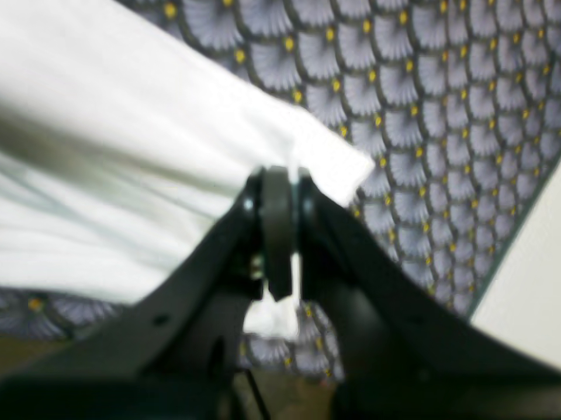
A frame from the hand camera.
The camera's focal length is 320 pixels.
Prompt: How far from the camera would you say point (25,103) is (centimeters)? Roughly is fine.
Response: approximately 13 cm

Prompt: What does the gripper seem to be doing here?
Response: It seems to be handling a piece of fabric, perhaps to fold or spread it.

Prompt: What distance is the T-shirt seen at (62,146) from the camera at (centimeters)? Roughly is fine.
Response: approximately 14 cm

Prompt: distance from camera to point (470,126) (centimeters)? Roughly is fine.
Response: approximately 24 cm

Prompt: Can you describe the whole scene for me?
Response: A blurry dark gripper reaches in from the bottom over a crumpled piece of white fabric. The fabric lies on a surface with a grey and white scalloped pattern dotted with yellow. A plain pale area shows at the right, and a darker brownish area is visible at the bottom left.

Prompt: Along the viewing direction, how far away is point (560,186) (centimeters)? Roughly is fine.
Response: approximately 30 cm

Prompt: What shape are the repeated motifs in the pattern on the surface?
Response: Fan or scallop shapes

